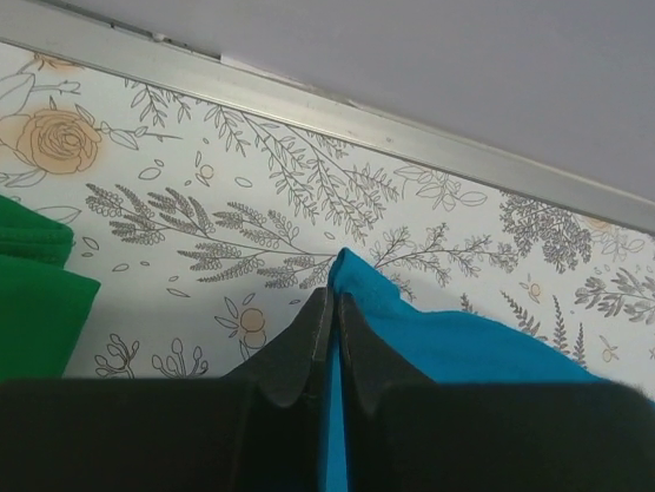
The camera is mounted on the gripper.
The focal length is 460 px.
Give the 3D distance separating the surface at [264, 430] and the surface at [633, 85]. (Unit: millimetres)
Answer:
Measured in 3D, the distance from the surface at [264, 430] to the surface at [633, 85] is 319 millimetres.
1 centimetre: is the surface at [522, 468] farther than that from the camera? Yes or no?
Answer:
yes
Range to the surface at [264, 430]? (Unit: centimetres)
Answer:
Seen from the camera, the surface at [264, 430] lies at a depth of 4.1 centimetres.
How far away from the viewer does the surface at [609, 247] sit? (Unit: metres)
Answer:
The surface at [609, 247] appears at a camera distance of 0.309 metres.
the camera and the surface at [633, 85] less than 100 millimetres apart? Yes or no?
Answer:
no
